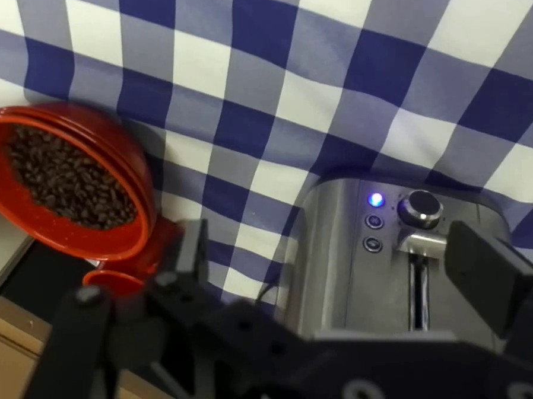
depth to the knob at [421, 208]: 281 mm.
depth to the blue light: 298 mm.
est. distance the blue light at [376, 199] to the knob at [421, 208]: 30 mm.
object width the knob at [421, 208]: 25 mm.
